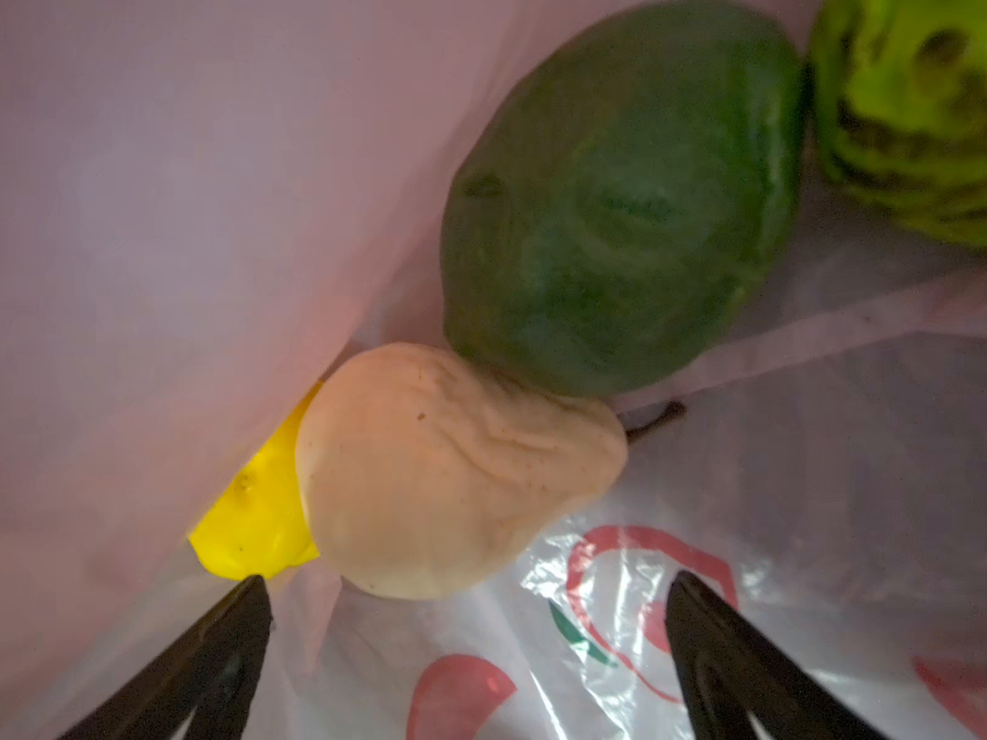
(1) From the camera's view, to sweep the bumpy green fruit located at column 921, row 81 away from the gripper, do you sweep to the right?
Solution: yes
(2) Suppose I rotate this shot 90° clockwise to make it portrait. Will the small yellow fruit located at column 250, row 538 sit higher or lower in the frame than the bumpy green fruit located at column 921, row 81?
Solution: higher
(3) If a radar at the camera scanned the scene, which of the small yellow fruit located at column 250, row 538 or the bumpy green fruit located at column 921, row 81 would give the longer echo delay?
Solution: the small yellow fruit
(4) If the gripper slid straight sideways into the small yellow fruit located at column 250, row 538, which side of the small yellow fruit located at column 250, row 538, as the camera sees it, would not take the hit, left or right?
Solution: left
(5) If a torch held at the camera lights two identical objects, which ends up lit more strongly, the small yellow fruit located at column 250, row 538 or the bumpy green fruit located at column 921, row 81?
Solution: the bumpy green fruit
